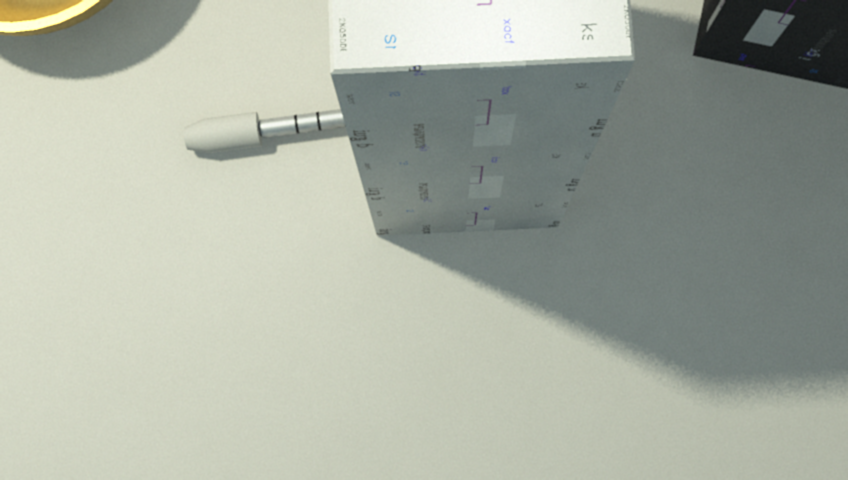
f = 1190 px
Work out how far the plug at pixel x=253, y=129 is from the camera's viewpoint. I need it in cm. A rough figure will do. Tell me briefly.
40 centimetres or so.
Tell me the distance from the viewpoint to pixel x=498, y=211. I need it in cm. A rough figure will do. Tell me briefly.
Roughly 37 centimetres.
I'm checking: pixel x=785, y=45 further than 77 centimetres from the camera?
No
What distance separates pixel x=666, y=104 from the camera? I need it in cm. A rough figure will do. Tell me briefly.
Estimated at 41 centimetres.
